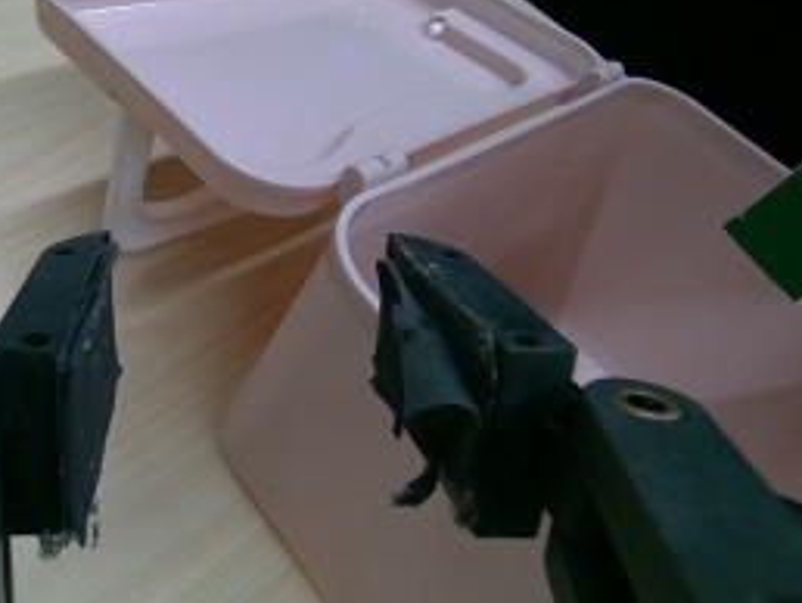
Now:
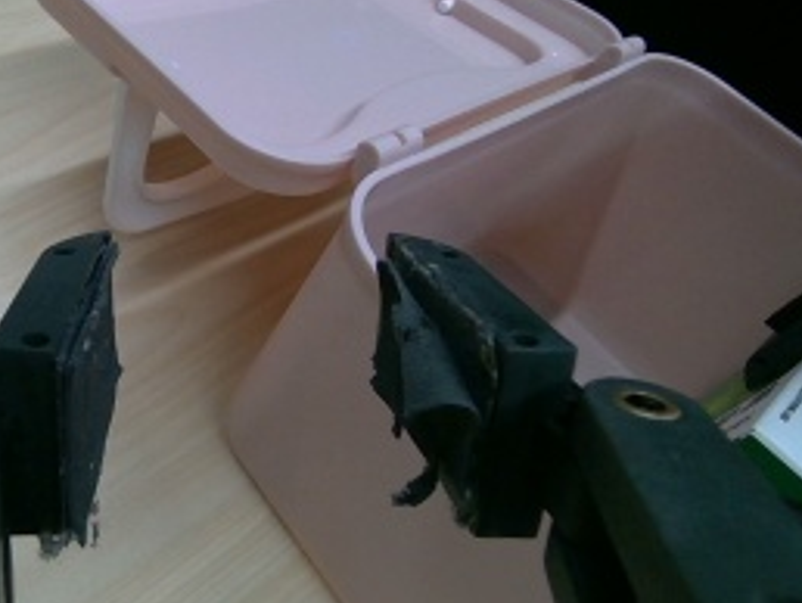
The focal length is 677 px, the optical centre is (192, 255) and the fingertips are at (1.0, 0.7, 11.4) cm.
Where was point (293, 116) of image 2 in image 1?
[284, 139]
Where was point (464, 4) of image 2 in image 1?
[452, 29]
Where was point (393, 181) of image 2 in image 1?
[378, 203]
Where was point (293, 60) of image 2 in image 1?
[285, 85]
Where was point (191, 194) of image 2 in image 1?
[186, 214]
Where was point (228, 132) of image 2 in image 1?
[220, 156]
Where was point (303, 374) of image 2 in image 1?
[295, 386]
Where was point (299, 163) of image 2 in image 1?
[288, 185]
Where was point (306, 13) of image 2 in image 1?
[298, 39]
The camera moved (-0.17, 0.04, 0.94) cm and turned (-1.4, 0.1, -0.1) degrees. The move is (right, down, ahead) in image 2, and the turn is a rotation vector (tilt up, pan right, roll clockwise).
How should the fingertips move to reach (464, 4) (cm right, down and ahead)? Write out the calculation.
In image 1: (452, 29)
Lens distortion: small
Without the rotation = (452, 29) rotated by (1.4, -0.1, 0.1) degrees = (453, 11)
Shift in x = 453 − 464 = -11 px
Pixels from centre = 453 − 192 = 261 px
Depth = (focal length × move right − pixels from centre × move ahead) ÷ shift = (677 × (-0.17) − 261 × 0.94) ÷ (-11) = (-115.09 − 245.34) ÷ (-11) = -360.43 ÷ (-11) = 32.8 cm
Right of the camera = (x − centre x) × depth ÷ focal length = (464 − 192) × 32.8 ÷ 677 = 13.2 cm
Down from the camera = (y − centre y) × depth ÷ focal length = (4 − 255) × 32.8 ÷ 677 = -12.2 cm
From the fingertips = (right, down, depth) − fingertips = (13.2, -12.2, 32.8) − (1.0, 0.7, 11.4) = (12.2, -12.9, 21.4) cm
Is that point where the fingertips would close? no
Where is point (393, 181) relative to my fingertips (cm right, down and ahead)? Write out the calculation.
In image 1: (378, 203)
Lens distortion: small
Without the rotation = (378, 203) rotated by (1.4, -0.1, 0.1) degrees = (377, 187)
Shift in x = 377 − 393 = -16 px
Pixels from centre = 377 − 192 = 185 px
Depth = (focal length × move right − pixels from centre × move ahead) ÷ shift = (677 × (-0.17) − 185 × 0.94) ÷ (-16) = (-115.09 − 173.9) ÷ (-16) = -288.99 ÷ (-16) = 18.1 cm
Right of the camera = (x − centre x) × depth ÷ focal length = (393 − 192) × 18.1 ÷ 677 = 5.4 cm
Down from the camera = (y − centre y) × depth ÷ focal length = (181 − 255) × 18.1 ÷ 677 = -2.0 cm
From the fingertips = (right, down, depth) − fingertips = (5.4, -2.0, 18.1) − (1.0, 0.7, 11.4) = (4.4, -2.7, 6.7) cm
Is that point where the fingertips would close? no
